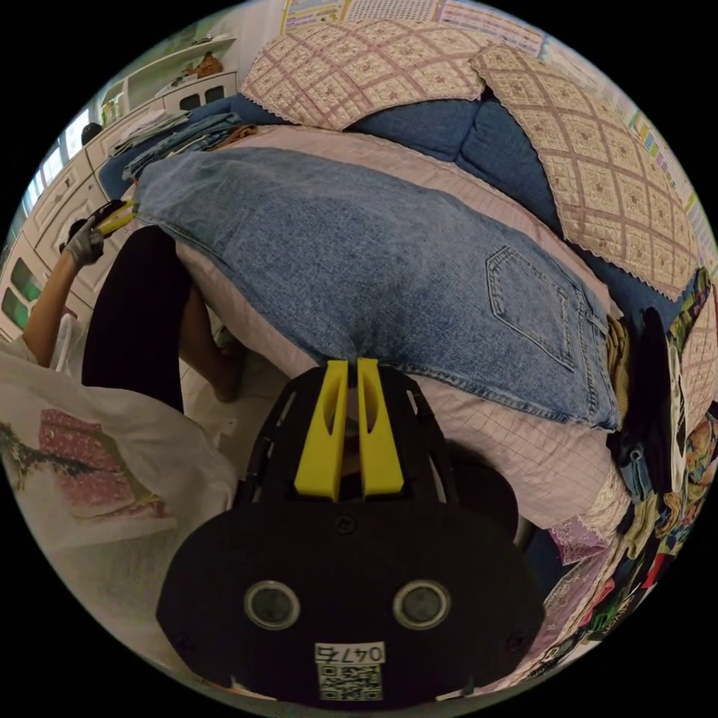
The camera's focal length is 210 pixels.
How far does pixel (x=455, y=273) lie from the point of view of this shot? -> Approximately 232 millimeters
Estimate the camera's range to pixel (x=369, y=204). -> Approximately 263 millimeters
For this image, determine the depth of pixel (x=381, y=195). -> Approximately 274 millimeters
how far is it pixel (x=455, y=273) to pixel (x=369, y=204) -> Approximately 166 millimeters
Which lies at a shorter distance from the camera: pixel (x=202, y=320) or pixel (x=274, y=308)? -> Pixel (x=274, y=308)
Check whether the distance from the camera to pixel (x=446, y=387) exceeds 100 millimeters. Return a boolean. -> True
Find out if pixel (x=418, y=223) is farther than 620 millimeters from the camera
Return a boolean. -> False
